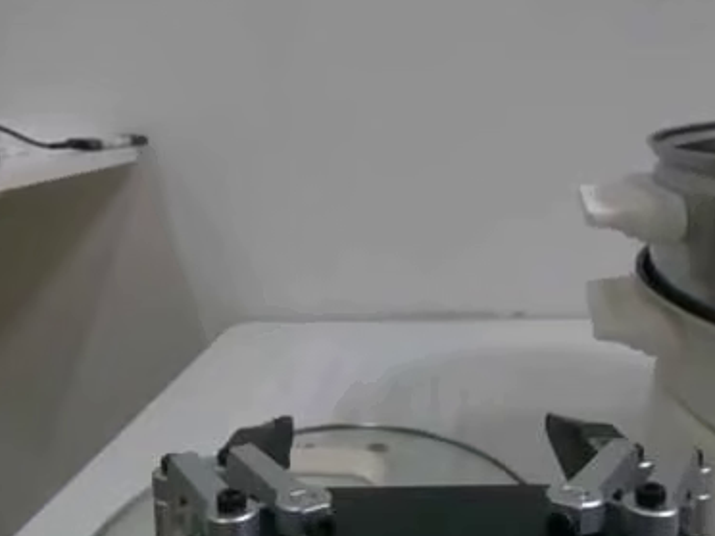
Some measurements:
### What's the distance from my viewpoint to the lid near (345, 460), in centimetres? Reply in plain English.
In this image, the depth of the lid near (345, 460) is roughly 33 centimetres.

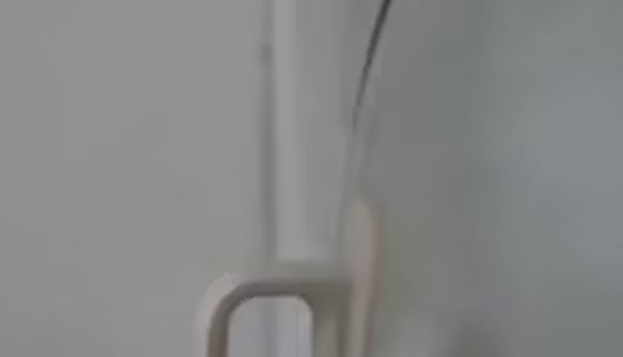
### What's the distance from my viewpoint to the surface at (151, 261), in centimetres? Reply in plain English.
In this image, the depth of the surface at (151, 261) is roughly 59 centimetres.

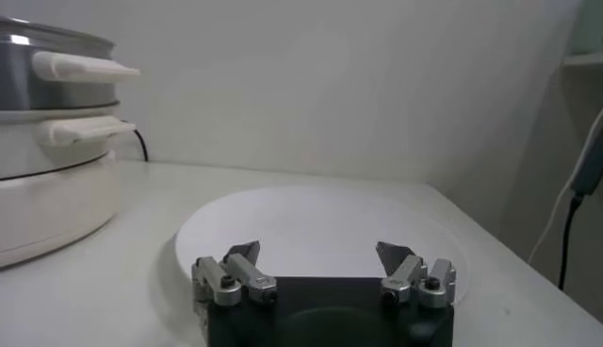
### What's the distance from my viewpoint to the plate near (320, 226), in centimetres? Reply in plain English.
In this image, the depth of the plate near (320, 226) is roughly 43 centimetres.

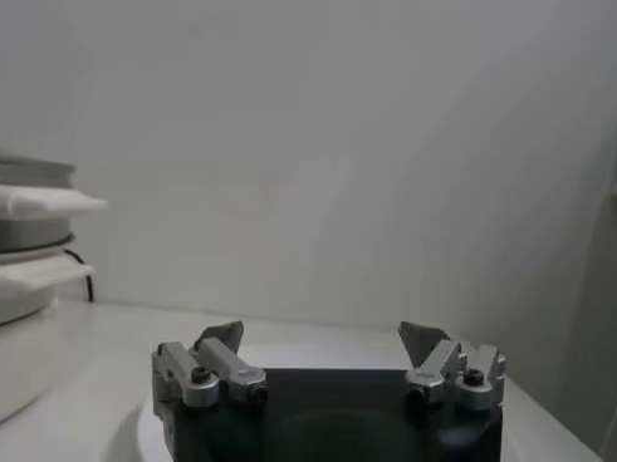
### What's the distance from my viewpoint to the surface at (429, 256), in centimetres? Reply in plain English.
In this image, the depth of the surface at (429, 256) is roughly 70 centimetres.

